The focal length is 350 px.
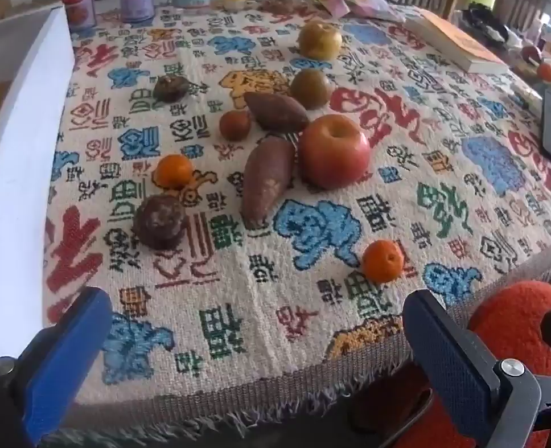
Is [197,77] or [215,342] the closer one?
[215,342]

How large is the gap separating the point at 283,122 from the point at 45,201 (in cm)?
24.7

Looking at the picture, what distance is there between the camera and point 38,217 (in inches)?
9.87

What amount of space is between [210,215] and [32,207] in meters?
0.155

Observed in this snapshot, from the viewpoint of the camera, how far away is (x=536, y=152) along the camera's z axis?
416 millimetres

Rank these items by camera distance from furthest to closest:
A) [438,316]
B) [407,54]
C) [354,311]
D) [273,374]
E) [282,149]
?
[407,54] → [282,149] → [354,311] → [273,374] → [438,316]

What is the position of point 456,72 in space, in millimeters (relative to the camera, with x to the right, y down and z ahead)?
(334, -266, 535)

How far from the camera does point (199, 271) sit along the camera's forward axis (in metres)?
0.262

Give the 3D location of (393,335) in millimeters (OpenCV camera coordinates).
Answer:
(88, 84, 245)

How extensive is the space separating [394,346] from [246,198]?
164 mm

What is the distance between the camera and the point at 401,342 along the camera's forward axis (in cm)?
24.7

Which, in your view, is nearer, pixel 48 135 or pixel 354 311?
pixel 354 311

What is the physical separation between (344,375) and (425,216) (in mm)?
171

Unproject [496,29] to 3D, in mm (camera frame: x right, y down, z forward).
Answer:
(708, -582, 818)

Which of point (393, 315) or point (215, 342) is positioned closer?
point (215, 342)

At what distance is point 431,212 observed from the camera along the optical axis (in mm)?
322

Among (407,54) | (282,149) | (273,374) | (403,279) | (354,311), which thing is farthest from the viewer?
(407,54)

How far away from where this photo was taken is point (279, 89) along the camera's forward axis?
419 mm

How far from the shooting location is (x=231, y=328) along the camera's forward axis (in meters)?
0.239

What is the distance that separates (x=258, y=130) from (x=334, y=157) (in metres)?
0.111

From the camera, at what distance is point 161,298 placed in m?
0.245

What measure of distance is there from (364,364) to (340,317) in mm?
41

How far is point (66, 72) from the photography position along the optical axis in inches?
15.32
